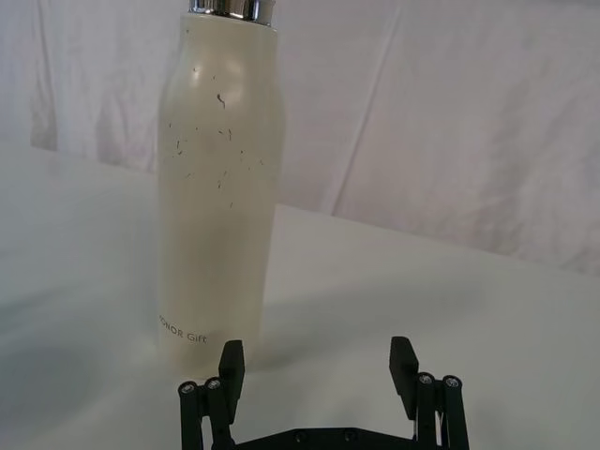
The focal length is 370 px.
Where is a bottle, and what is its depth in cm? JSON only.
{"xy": [221, 105], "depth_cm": 16.8}
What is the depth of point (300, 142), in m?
0.552
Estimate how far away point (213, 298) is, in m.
0.210
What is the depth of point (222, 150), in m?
0.176
